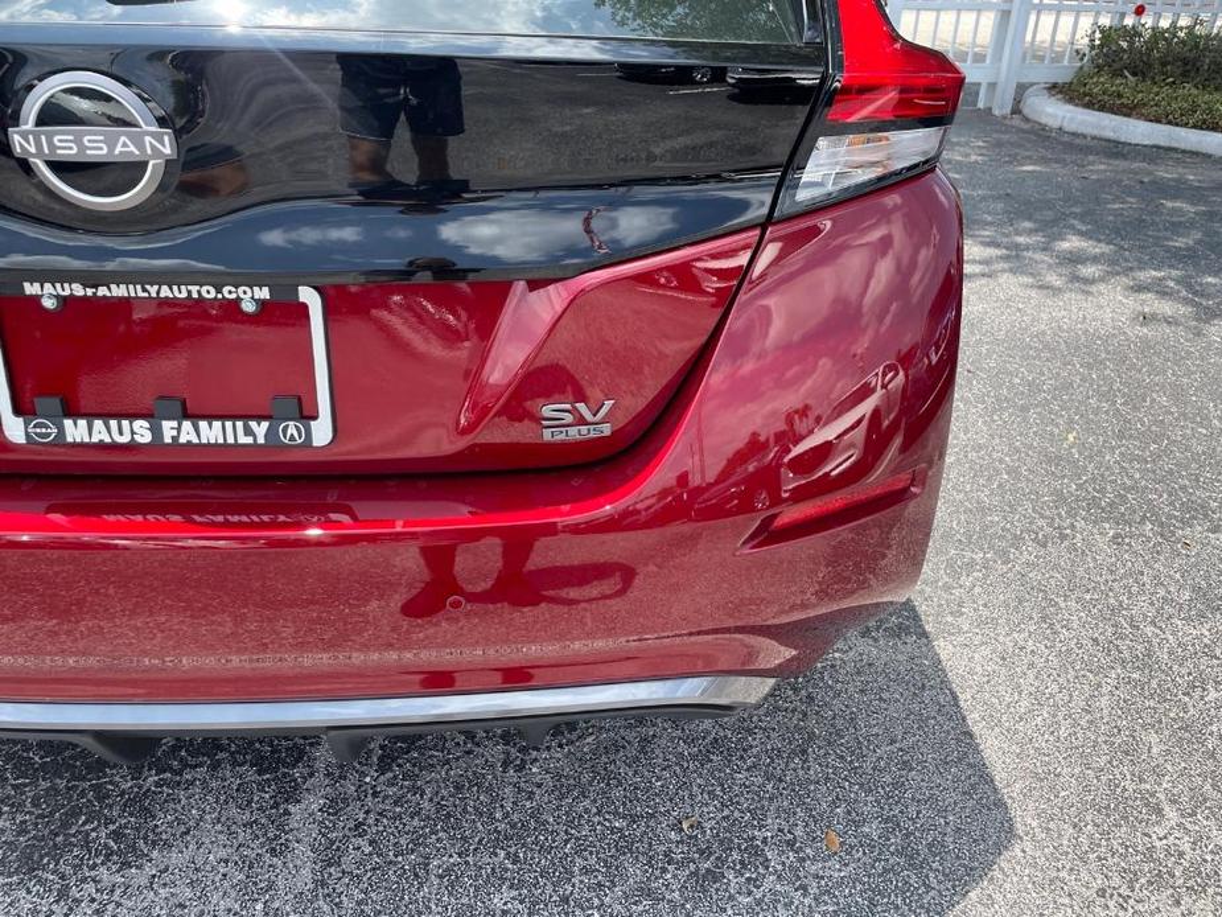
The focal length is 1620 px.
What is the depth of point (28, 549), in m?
1.616
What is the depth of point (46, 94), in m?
1.470
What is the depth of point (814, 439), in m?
1.692
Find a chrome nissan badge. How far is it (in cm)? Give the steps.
Pixel: (93, 140)
Edges: (23, 105), (163, 175)
Size in pixels = √((163 - 23)² + (175 - 105)²) = 157 px
True size ≈ 14.3 cm
Distance from the camera = focal length × true size / size in pixels = 1620 × 14.3 / 157 = 147.6 cm
